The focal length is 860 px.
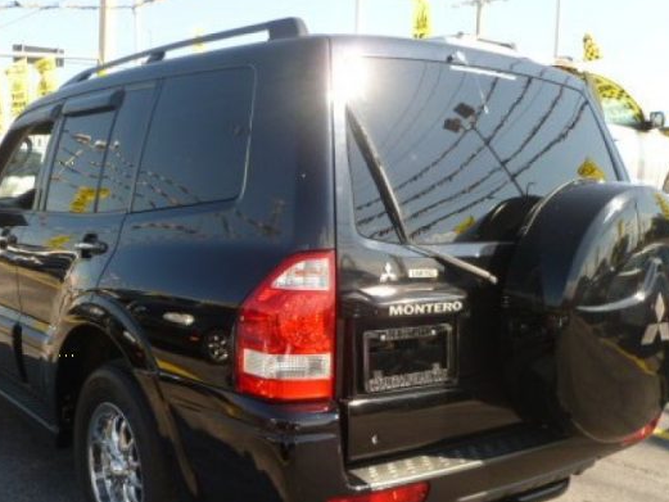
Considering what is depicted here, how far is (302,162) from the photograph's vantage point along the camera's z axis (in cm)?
263

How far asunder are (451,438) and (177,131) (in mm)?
1484

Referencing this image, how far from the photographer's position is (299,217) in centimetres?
256

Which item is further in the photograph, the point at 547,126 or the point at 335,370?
the point at 547,126

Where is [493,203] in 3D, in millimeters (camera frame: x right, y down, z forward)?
(553, -164, 3012)

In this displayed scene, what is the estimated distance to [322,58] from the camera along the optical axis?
2755mm

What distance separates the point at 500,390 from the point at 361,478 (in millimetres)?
639

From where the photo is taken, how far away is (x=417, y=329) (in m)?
2.69

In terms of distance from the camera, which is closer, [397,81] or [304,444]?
[304,444]

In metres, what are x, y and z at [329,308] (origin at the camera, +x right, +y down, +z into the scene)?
(-0.02, 0.17, 2.51)

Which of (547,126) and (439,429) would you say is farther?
(547,126)

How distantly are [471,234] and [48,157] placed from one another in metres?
2.23

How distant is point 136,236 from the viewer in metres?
3.15

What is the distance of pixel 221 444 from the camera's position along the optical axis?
2.63 meters

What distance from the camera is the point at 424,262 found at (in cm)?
270

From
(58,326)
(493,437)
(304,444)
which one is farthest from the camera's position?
(58,326)

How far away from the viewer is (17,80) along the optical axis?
3399cm

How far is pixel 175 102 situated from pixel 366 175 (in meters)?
0.97

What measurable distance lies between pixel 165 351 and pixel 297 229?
0.68 meters

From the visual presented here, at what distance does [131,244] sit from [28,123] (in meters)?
1.66

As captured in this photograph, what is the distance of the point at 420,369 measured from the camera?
2703 mm

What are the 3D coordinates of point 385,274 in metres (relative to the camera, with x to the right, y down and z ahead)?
(0.15, 0.07, 2.60)

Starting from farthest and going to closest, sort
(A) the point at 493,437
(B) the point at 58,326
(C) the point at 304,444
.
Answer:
(B) the point at 58,326 → (A) the point at 493,437 → (C) the point at 304,444
